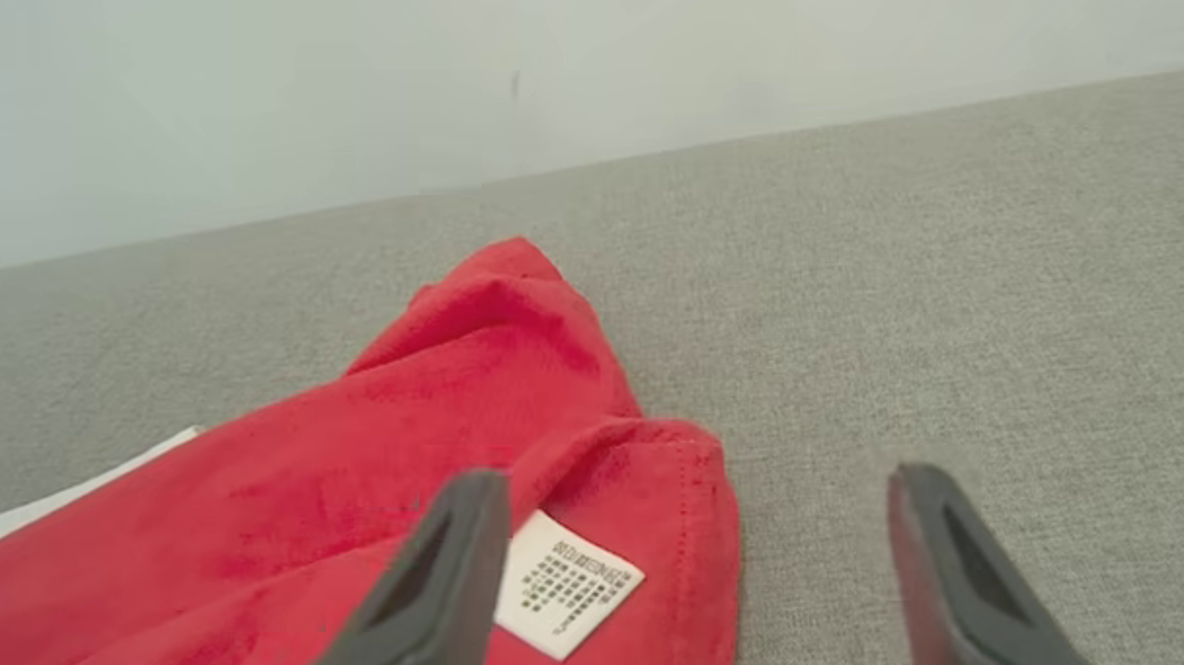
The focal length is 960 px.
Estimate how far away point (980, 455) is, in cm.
25.5
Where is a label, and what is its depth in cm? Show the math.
Location: (560, 586)
Edge pixels: (528, 644), (588, 542)
Size in the image = √((588 - 528)² + (644 - 542)²) = 118 px
Real size ≈ 2.6 cm
Distance from the camera = focal length · real size / size in the image = 960 · 2.6 / 118 = 21.2 cm
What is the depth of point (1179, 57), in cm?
59.7
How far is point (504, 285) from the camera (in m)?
0.272
